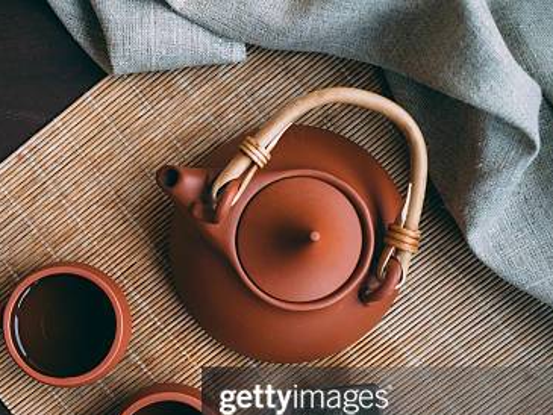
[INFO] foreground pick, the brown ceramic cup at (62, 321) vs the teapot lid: the teapot lid
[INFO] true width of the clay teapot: 17cm
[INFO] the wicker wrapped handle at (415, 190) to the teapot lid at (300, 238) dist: 7cm
